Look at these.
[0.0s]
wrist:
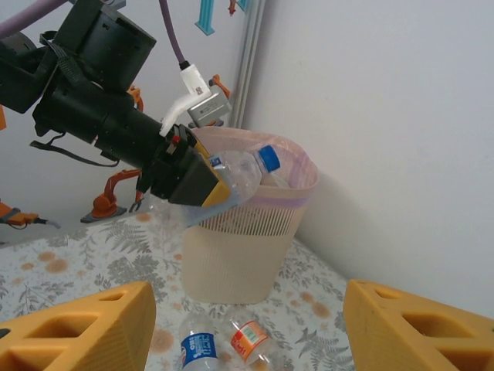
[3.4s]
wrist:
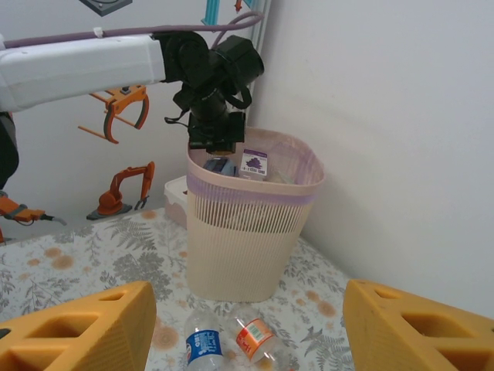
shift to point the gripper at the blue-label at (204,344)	3 inches to the left / 14 inches down
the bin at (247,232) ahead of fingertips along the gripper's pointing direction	14 inches
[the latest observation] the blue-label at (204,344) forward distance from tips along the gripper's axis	10 inches
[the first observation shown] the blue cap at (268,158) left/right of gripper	right
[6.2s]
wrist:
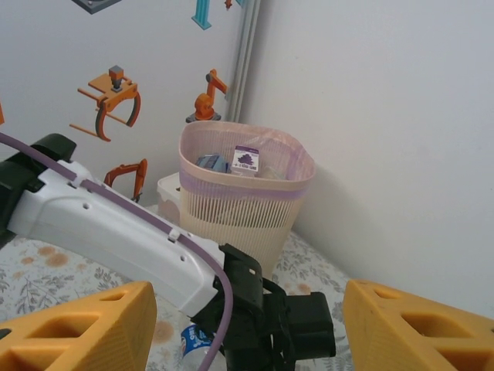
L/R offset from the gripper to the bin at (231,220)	1 inch to the left
